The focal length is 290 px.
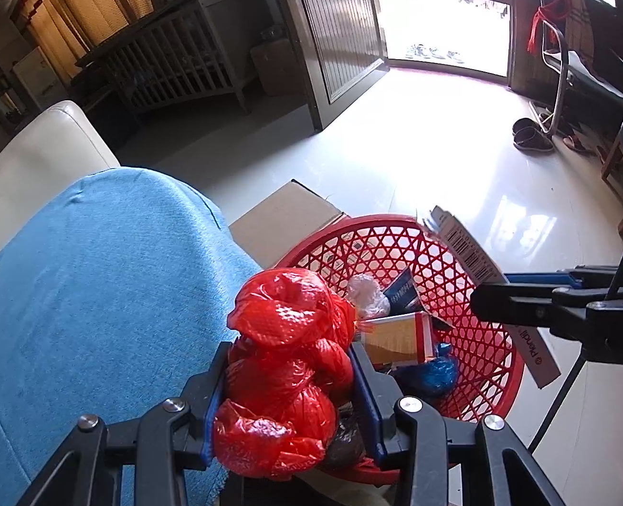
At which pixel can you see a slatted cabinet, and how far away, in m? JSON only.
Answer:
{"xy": [178, 62], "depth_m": 1.465}

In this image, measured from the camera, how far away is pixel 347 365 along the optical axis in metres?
0.097

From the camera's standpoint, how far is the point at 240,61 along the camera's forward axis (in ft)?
4.919

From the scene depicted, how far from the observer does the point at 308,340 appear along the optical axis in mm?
89

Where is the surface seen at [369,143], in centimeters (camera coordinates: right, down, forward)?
(27.2, -50.5, 127.4)

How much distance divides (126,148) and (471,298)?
8.727 ft

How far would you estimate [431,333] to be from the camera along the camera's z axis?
26.2 cm

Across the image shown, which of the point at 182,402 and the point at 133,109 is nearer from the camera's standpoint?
the point at 182,402

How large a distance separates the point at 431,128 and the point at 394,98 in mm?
383

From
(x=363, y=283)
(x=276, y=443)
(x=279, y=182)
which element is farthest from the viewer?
(x=279, y=182)

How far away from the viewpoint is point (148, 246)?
26.5 cm

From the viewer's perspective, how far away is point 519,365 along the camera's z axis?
0.176 m

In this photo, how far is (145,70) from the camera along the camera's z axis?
156.8 cm

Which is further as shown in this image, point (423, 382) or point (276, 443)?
point (423, 382)

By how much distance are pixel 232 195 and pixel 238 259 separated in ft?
3.393

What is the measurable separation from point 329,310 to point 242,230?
39.9cm

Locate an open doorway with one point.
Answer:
(440, 24)

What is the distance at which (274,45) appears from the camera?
1.427 metres

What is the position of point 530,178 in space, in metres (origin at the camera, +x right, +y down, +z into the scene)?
(0.964, -0.344, 0.992)

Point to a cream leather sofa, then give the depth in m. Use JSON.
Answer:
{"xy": [49, 148], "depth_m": 0.513}
